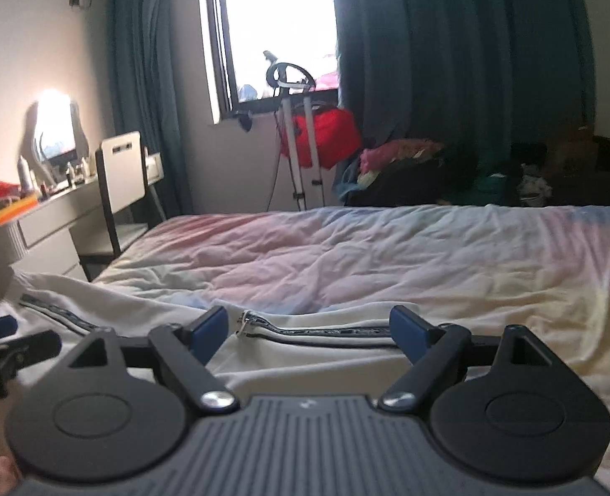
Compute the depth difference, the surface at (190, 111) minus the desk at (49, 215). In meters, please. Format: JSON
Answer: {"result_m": 0.76}
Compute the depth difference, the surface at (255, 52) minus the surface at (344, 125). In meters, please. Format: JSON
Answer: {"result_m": 0.31}
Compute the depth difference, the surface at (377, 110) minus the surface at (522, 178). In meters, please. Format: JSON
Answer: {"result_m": 0.36}
